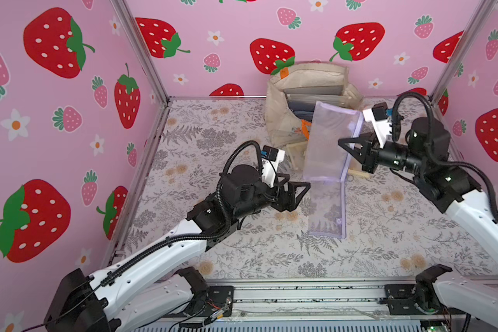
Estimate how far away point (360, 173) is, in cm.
100.2
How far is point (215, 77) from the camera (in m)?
1.185
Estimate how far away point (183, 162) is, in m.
1.036
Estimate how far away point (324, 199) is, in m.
0.943
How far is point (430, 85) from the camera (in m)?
1.238
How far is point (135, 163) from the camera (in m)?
1.051
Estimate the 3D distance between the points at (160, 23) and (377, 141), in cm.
84.4
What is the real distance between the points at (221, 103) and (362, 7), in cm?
66.9
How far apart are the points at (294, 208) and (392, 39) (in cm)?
76.0
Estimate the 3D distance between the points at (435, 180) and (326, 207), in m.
0.455
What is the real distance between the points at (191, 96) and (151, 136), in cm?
24.7
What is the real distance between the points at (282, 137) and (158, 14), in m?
0.619
